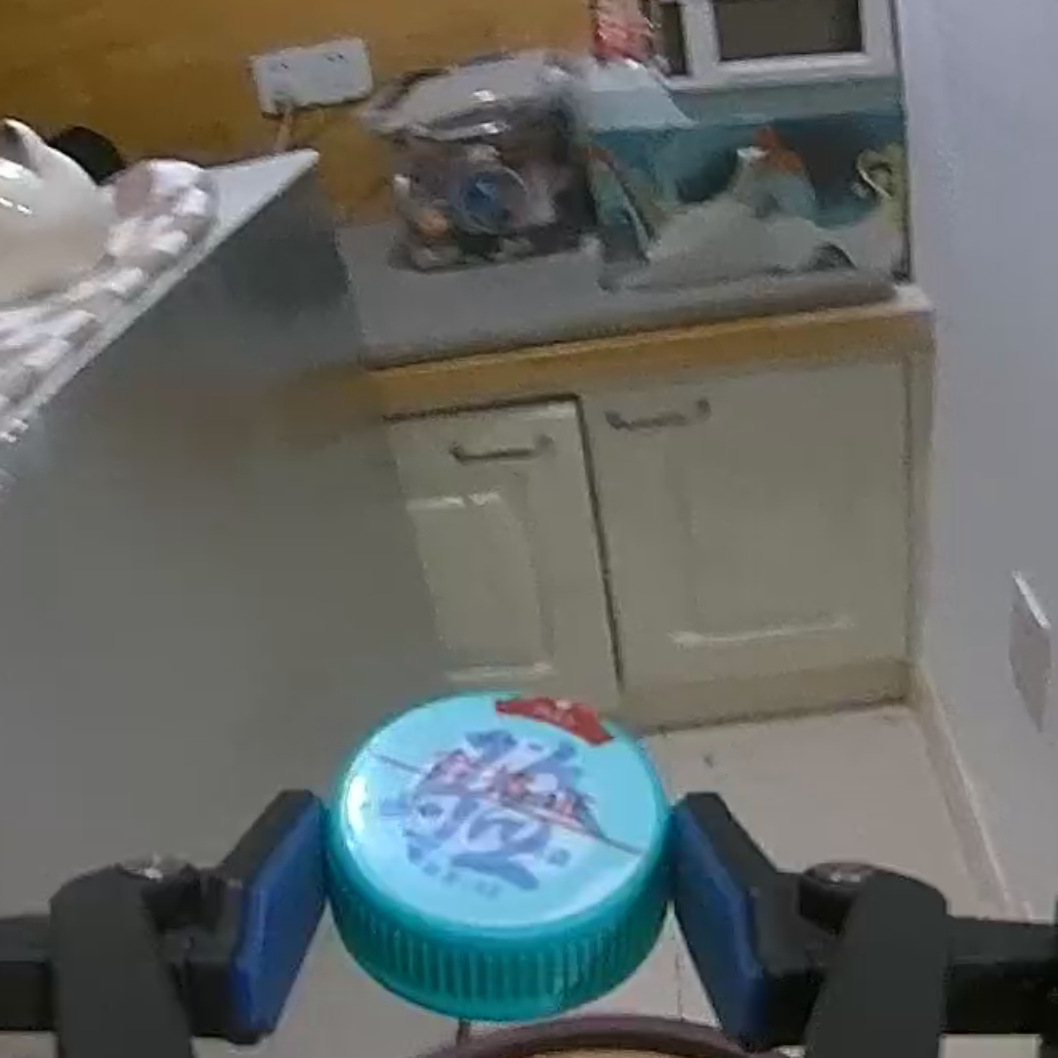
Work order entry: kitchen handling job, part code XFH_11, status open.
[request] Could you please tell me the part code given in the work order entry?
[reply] XFH_11
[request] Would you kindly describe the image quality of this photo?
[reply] The picture is somewhat soft and blurry, especially in the background, with fairly dim indoor lighting.
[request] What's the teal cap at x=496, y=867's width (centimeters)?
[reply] 3.9
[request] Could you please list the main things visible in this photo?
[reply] Gripper, round lid, cabinets, counter, plastic bag, wall outlet
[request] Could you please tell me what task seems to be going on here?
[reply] Gripping and carrying a lid
